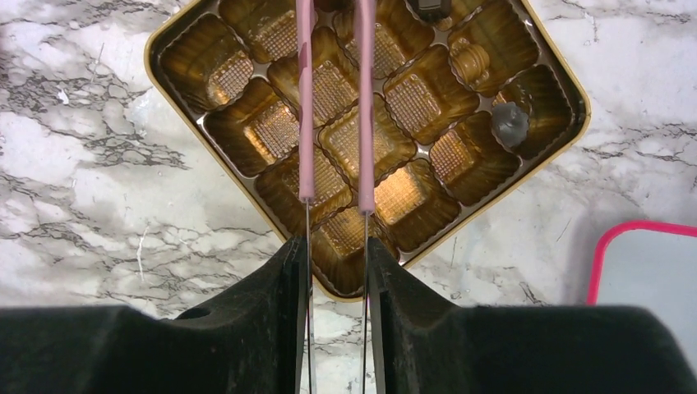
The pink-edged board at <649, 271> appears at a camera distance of 22.5 cm.
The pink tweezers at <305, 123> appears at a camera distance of 14.0 cm.
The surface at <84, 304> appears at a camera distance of 25.4 cm.
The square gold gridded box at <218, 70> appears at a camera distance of 23.0 cm.
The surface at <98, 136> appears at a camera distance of 24.0 cm.
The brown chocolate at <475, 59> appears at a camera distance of 21.8 cm.
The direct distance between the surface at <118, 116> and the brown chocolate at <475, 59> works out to 23.6 cm.
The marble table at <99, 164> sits 24.2 cm from the camera.
